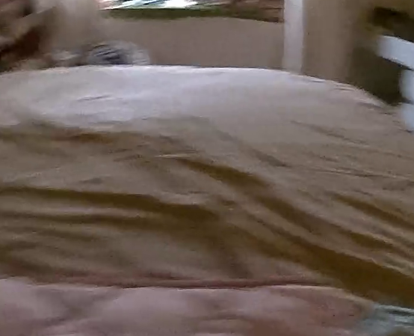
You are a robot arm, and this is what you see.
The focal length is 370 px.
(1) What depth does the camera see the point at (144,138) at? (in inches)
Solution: 26.3 in or so.
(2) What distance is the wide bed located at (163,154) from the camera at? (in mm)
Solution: Somewhere near 604 mm.
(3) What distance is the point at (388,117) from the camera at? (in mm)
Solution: Close to 1021 mm.
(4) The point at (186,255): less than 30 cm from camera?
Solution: no
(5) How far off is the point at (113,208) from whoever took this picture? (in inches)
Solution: 17.9 in from the camera.
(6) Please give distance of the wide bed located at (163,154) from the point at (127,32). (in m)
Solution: It comes to 2.013 m.
